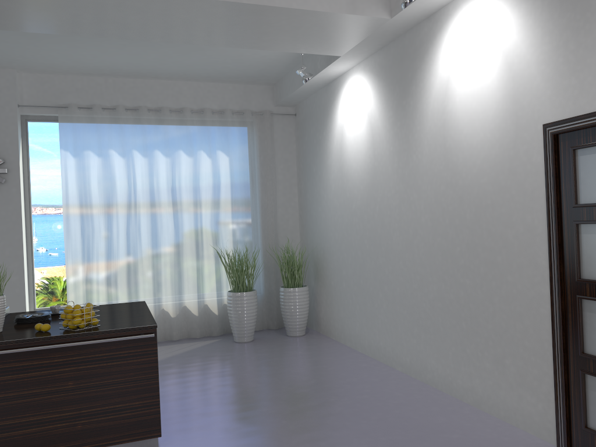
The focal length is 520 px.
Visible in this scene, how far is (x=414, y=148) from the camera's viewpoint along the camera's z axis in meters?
4.68

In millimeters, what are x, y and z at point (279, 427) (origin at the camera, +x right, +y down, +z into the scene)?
(-140, 1505, 3809)

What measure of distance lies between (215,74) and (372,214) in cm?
294

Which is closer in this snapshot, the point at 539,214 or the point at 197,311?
the point at 539,214

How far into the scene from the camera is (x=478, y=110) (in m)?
3.86

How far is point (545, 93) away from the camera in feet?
10.7

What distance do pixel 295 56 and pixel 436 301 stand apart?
3.42m

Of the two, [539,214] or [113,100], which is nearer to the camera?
[539,214]

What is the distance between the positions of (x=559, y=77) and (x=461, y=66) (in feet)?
3.19

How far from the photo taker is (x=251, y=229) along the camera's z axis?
722cm

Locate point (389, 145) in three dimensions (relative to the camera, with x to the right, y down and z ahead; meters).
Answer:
(0.90, -0.77, 5.08)

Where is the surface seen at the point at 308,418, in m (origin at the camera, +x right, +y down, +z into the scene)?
(0.08, 1.50, 3.96)

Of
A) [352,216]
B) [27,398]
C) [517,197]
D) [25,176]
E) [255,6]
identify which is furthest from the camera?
[25,176]

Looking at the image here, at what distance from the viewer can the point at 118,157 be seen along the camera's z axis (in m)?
6.67

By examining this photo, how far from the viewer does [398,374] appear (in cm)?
497

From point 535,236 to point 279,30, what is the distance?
2735mm

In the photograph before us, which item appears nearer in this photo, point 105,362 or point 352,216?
point 105,362

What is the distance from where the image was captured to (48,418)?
10.7 feet

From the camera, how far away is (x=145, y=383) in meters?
3.47

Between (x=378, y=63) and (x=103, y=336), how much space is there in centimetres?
364

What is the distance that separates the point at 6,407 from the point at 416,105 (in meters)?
3.88

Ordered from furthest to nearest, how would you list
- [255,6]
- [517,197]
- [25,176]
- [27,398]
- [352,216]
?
[25,176] → [352,216] → [255,6] → [517,197] → [27,398]

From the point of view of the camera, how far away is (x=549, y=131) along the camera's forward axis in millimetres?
3245
